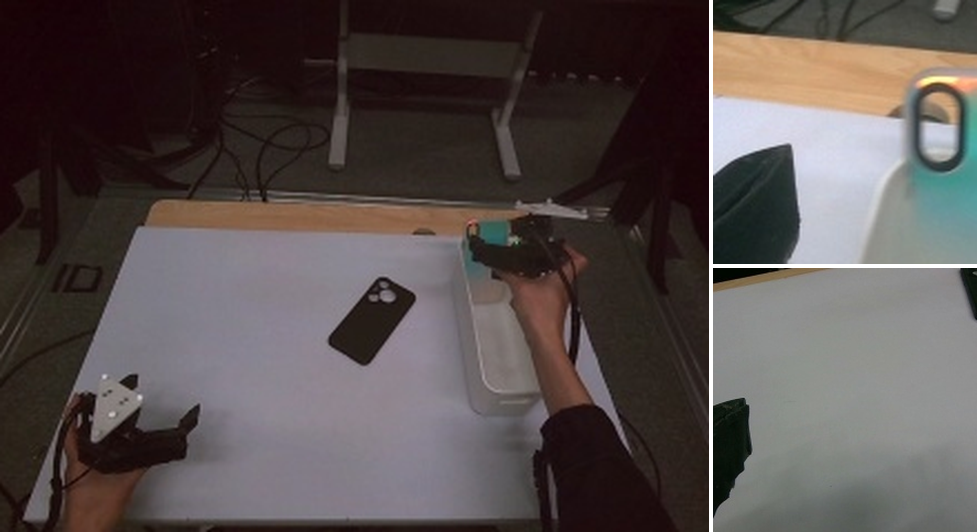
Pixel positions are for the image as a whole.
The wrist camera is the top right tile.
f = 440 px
Looking through the camera, point 768,13 is about 159 centimetres away.
Of point 871,194 and point 907,174, the one sitting further away is point 871,194.
The camera is separated from point 867,164 by 29 centimetres.
Looking through the camera, point 829,37 is about 144 centimetres away.
